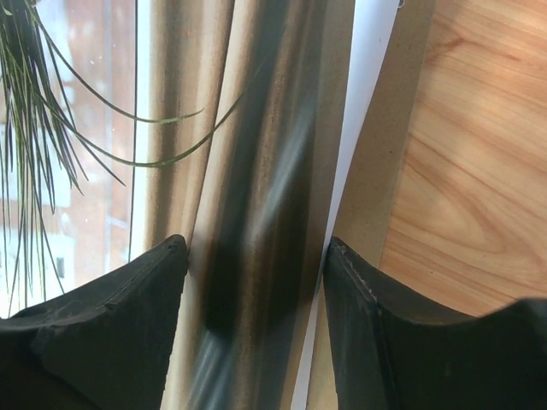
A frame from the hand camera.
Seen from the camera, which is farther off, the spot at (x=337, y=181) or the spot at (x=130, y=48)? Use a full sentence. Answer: Between the spot at (x=337, y=181) and the spot at (x=130, y=48), the more distant from the lens is the spot at (x=130, y=48).
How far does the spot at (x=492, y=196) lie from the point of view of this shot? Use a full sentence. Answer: The distance between the lens and the spot at (x=492, y=196) is 6.1 inches.
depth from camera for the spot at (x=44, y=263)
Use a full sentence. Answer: From the lens, the spot at (x=44, y=263) is about 7.9 inches away.
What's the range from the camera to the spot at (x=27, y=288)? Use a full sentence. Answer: Relative to the camera, the spot at (x=27, y=288) sits at a depth of 8.1 inches.
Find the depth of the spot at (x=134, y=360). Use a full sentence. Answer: The range from the camera to the spot at (x=134, y=360) is 3.6 inches.
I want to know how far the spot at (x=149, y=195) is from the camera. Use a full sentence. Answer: From the lens, the spot at (x=149, y=195) is about 6.9 inches away.
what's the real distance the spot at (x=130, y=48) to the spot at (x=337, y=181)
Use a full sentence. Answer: The spot at (x=130, y=48) and the spot at (x=337, y=181) sit about 4.5 inches from each other.
